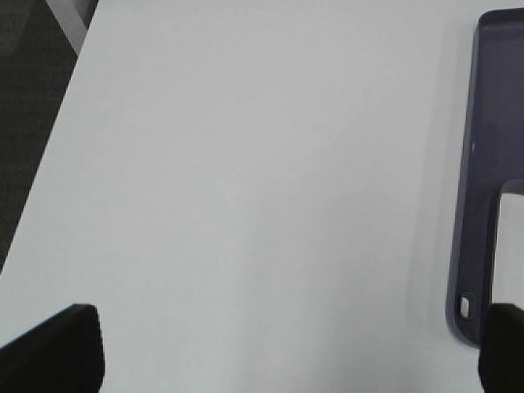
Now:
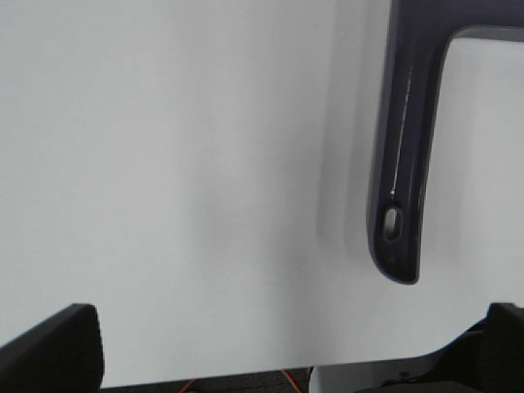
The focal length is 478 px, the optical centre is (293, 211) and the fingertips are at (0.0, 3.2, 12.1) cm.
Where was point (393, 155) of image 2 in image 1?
[466, 256]
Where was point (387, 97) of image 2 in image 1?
[460, 220]
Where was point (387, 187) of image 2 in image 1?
[462, 281]
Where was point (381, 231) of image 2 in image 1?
[459, 312]
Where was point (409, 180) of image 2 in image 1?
[479, 280]
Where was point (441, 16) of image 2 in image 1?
[494, 174]
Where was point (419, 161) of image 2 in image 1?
[486, 264]
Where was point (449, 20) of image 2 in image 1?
[500, 177]
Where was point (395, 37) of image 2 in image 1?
[463, 181]
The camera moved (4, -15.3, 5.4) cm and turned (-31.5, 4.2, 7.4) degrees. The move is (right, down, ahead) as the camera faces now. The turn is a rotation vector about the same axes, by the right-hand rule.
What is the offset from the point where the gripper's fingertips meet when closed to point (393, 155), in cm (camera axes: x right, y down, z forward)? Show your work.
Same point in image 1: (466, 256)
Lens distortion: small
Corrected for the turn = (466, 256) rotated by (31.5, -4.2, -7.4) degrees = (431, -45)
Parallax in y = -45 − 155 = -200 px
Pixels from centre = -45 − 211 = -256 px
Depth = (focal length × move down − pixels from centre × move ahead) / parallax = (478 × (-15.3) − (-256) × 5.4) / (-200) = (-7313.4 − (-1382.4)) / (-200) = -5931 / (-200) = 29.7 cm
Right of the camera = (x − centre x) × depth / focal length = (393 − 293) × 29.7 / 478 = 6.2 cm
Down from the camera = (y − centre y) × depth / focal length = (155 − 211) × 29.7 / 478 = -3.5 cm
Offset = (right, down, depth) − fingertips = (6.2, -3.5, 29.7) − (0.0, 3.2, 12.1) = (6.2, -6.7, 17.6) cm
Between the fingers? no
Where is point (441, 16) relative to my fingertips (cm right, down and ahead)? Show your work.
Same point in image 1: (494, 174)
Lens distortion: small
Corrected for the turn = (494, 174) rotated by (31.5, -4.2, -7.4) degrees = (469, -161)
Parallax in y = -161 − 16 = -177 px
Pixels from centre = -161 − 211 = -372 px
Depth = (focal length × move down − pixels from centre × move ahead) / parallax = (478 × (-15.3) − (-372) × 5.4) / (-177) = (-7313.4 − (-2008.8)) / (-177) = -5304.6 / (-177) = 30.0 cm
Right of the camera ≈ 9.1 cm
Down from the camera ≈ -12.1 cm
Offset = (right, down, depth) − fingertips = (9.1, -12.1, 30.0) − (0.0, 3.2, 12.1) = (9.1, -15.3, 17.9) cm
Between the fingers? no
